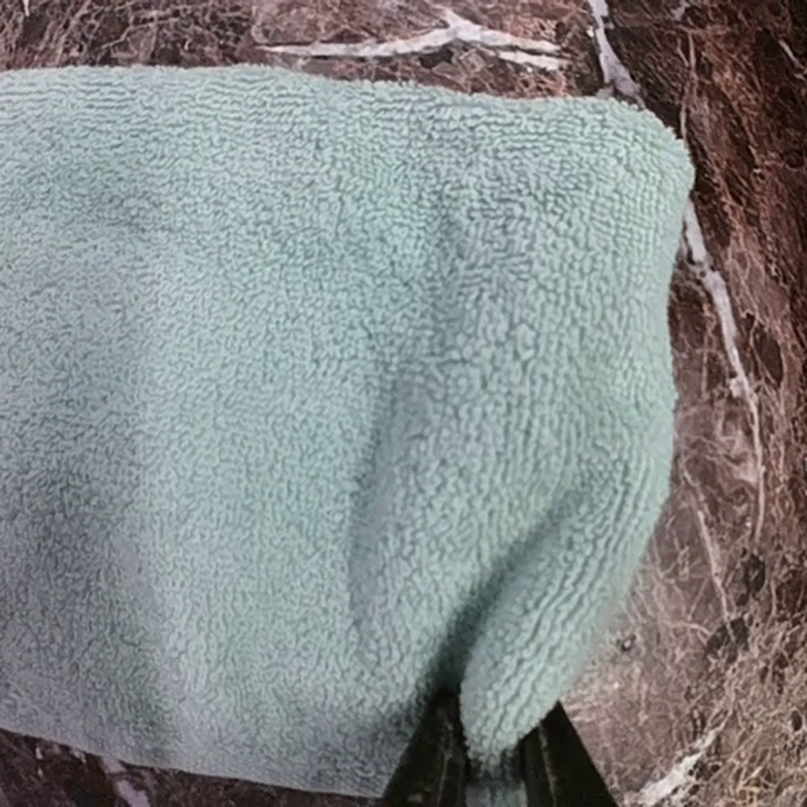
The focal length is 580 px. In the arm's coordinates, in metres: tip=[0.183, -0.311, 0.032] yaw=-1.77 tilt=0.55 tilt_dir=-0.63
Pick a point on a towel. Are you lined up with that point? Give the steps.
Towel: at (318, 390)
Going straight down, the gripper lands at: (495, 711)
Offset right in the image ≈ -0.029 m
Offset up in the image ≈ 0.056 m
Image right, in the arm's axes = (cos(yaw), sin(yaw)) = (cos(-1.77), sin(-1.77)) = (-0.198, -0.980)
Image up, in the arm's axes = (-sin(yaw), cos(yaw)) = (0.980, -0.198)
Move = offset right × image right + offset up × image up = -0.029 × (-0.198, -0.980) + 0.056 × (0.980, -0.198) = (0.061, 0.017) m
New position = tip + move = (0.183, -0.311) + (0.061, 0.017) = (0.244, -0.294) m
Length of the move = √(0.061² + 0.017²) = 0.063 m
Lined up (within 0.02 m)? 0.063 ≥ 0.02, so no
